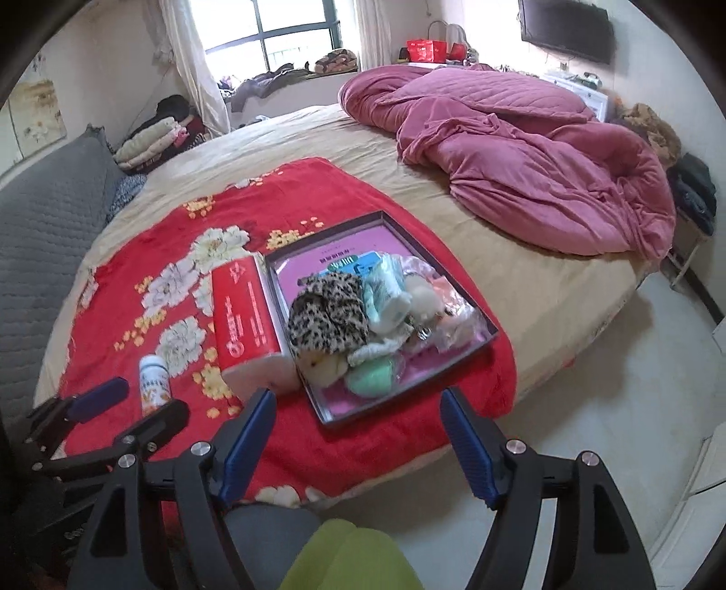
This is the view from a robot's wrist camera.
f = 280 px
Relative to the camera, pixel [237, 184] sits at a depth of 26.8 in.
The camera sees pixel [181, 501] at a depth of 2.1 in.
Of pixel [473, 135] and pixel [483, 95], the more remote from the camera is pixel [483, 95].
